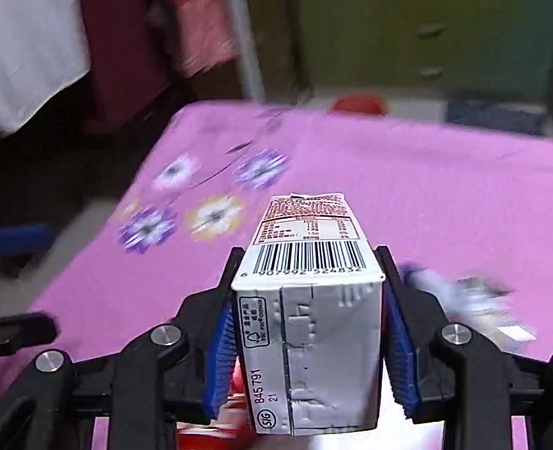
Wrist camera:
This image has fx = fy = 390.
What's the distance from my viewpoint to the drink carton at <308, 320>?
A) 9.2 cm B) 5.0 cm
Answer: A) 9.2 cm
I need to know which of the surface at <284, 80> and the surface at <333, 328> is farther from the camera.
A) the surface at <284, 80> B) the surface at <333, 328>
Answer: A) the surface at <284, 80>
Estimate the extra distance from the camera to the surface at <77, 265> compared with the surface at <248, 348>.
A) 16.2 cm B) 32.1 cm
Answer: B) 32.1 cm
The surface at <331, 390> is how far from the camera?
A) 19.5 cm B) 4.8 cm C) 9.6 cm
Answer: C) 9.6 cm
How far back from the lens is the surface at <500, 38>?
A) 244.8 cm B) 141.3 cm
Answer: B) 141.3 cm
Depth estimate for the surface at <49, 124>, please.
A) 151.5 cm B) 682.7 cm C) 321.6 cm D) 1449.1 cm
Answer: A) 151.5 cm
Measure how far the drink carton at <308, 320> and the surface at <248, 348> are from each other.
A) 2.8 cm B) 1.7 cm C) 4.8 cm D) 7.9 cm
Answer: B) 1.7 cm
